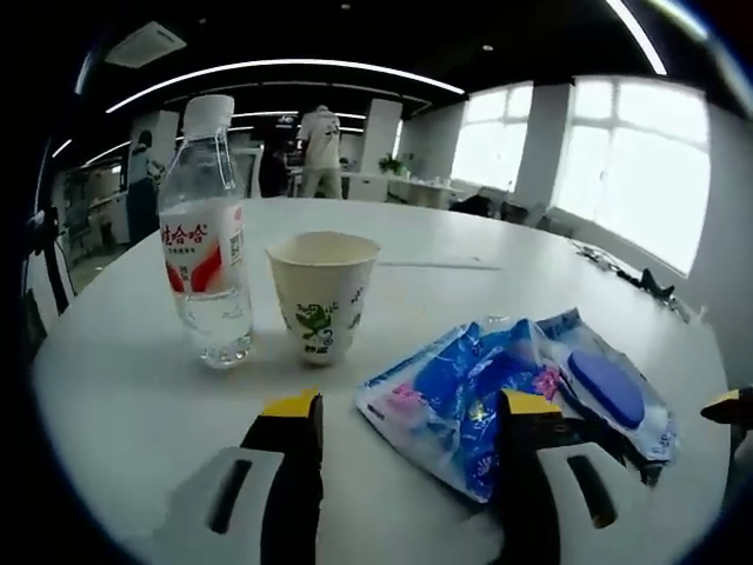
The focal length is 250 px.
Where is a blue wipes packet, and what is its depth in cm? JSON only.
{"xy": [471, 400], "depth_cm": 13.2}
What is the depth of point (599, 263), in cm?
75.2
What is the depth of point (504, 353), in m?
0.16
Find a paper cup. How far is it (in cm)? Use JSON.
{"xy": [322, 294], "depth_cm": 13.8}
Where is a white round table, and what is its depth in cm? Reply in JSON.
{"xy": [471, 253], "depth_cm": 48.3}
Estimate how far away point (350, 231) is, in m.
0.48
